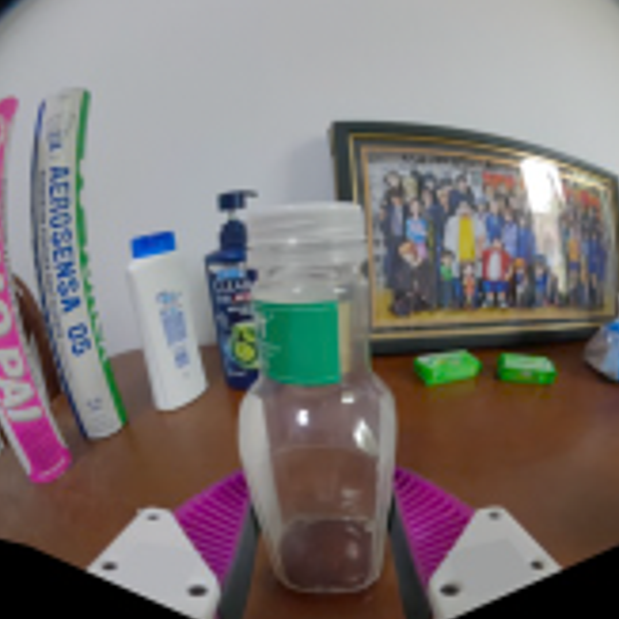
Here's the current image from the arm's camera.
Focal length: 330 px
<question>Tell me the distance from the viewpoint to the brown table at pixel <544, 450>. Report lengths in cm. Format: JSON</question>
<answer>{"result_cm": 22.8}</answer>
<question>depth check: the green-labelled pump bottle at pixel <237, 298> vs the point at <191, 252>, which is farther
Format: JSON</question>
<answer>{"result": "point at <191, 252>"}</answer>
<question>Would the white bottle at pixel <168, 320> be more than 21 cm from the camera in this shot? Format: JSON</question>
<answer>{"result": true}</answer>
<question>Find the distance between the white bottle at pixel <168, 320> and the brown table at pixel <544, 450>. Report lengths in cm. Format: JSON</question>
<answer>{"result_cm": 40.4}</answer>
<question>So is the point at <548, 252> further from the camera than 20 cm, would you say? Format: JSON</question>
<answer>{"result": true}</answer>
